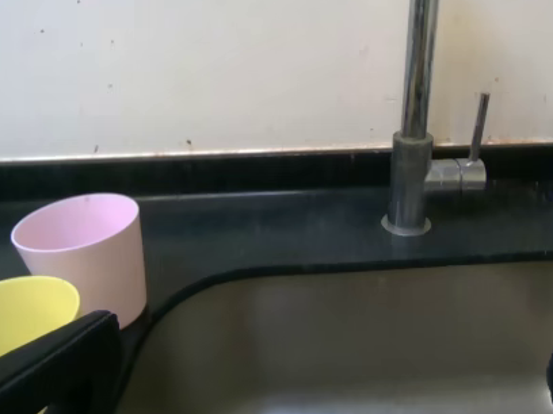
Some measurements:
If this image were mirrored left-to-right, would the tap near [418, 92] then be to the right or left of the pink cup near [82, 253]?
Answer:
left
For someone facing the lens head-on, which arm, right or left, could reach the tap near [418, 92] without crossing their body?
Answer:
left
